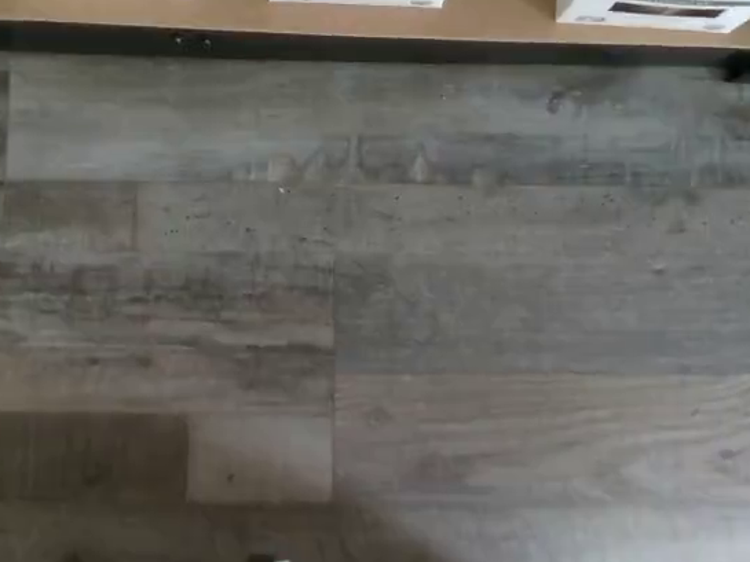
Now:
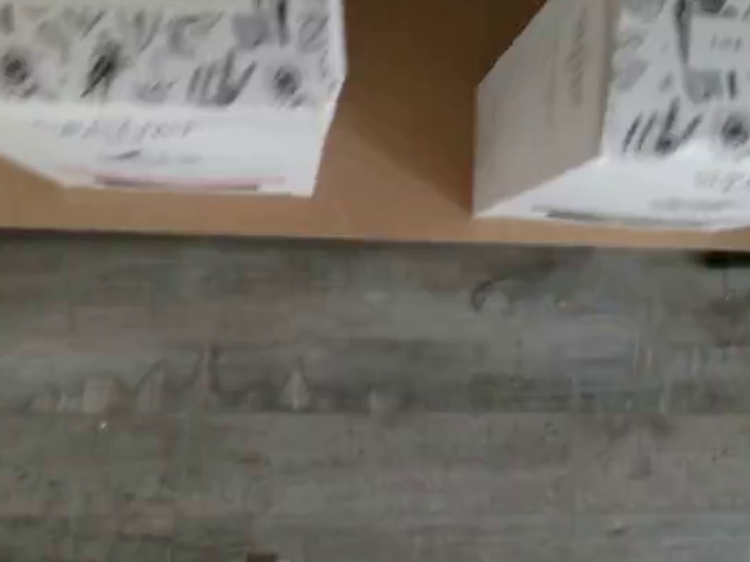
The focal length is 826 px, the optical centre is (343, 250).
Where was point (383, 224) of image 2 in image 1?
[491, 28]
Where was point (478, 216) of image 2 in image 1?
[560, 22]
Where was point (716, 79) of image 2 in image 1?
out of view
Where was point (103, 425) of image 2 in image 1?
[282, 190]
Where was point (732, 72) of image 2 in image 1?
out of view
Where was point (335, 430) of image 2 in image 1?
[448, 197]
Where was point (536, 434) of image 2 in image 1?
[597, 202]
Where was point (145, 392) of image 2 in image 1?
[311, 168]
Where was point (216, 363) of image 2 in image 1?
[362, 148]
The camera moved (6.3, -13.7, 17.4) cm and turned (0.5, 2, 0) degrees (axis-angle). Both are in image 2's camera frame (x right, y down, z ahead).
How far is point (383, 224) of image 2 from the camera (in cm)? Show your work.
Match in image 1: (491, 28)
Lens distortion: small
Corrected for the turn = (491, 28) rotated by (-0.5, -2, 0) degrees = (461, 37)
Disparity in y = 37 - 224 = -187 px
Pixels from centre = 37 - 250 = -213 px
Depth = (focal length × move down - pixels from centre × move ahead) / disparity = (826 × (-13.7) - (-213) × 17.4) / (-187) = (-11316.2 - (-3706.2)) / (-187) = -7610 / (-187) = 40.7 cm
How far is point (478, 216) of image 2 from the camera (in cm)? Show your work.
Match in image 1: (560, 22)
Lens distortion: small
Corrected for the turn = (560, 22) rotated by (-0.5, -2, 0) degrees = (529, 32)
Disparity in y = 32 - 216 = -184 px
Pixels from centre = 32 - 250 = -218 px
Depth = (focal length × move down - pixels from centre × move ahead) / disparity = (826 × (-13.7) - (-218) × 17.4) / (-184) = (-11316.2 - (-3793.2)) / (-184) = -7523 / (-184) = 40.9 cm
